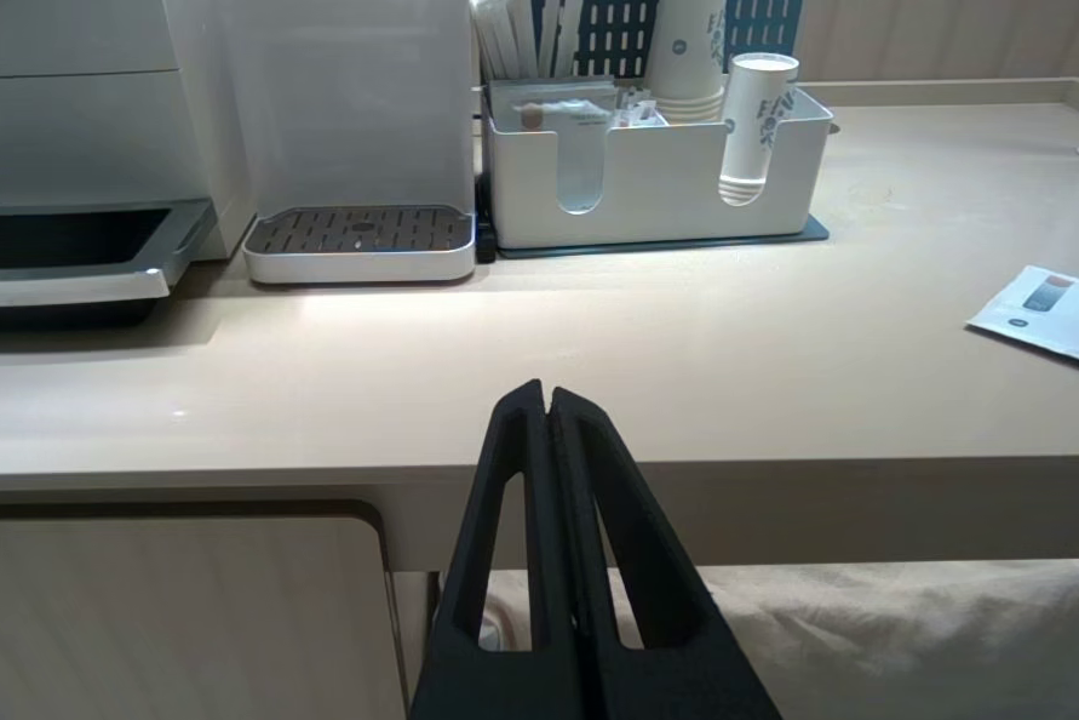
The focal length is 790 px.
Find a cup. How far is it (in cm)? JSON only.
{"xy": [761, 98], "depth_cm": 63.3}
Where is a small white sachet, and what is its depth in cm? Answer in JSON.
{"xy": [1062, 313], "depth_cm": 58.5}
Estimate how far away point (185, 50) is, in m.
0.57
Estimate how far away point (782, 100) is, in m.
0.64
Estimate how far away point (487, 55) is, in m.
0.63
